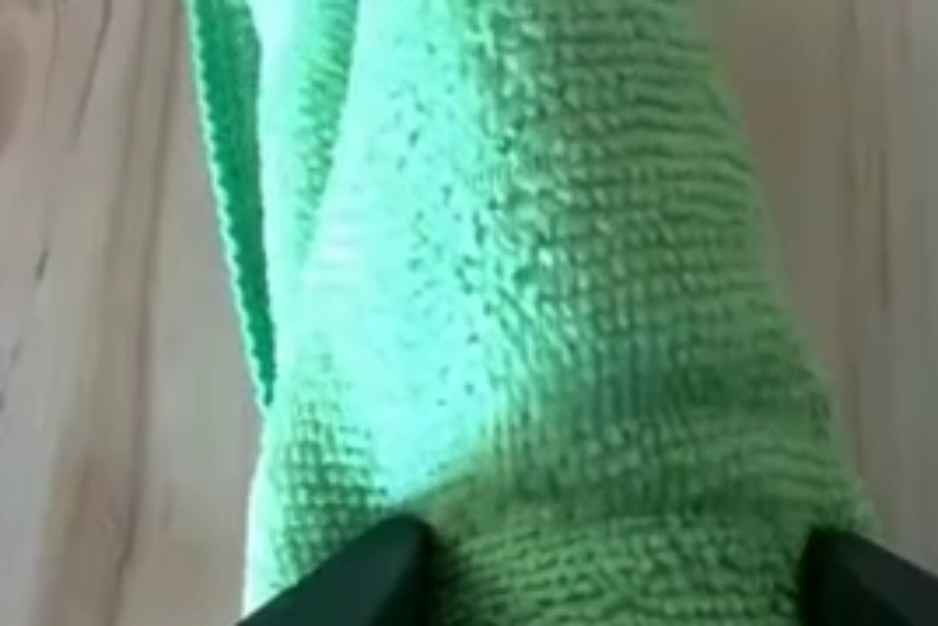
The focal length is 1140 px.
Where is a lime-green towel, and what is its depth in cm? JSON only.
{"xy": [540, 382], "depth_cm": 9.9}
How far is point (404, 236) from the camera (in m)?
0.10
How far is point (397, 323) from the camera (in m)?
0.10
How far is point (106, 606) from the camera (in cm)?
11.9
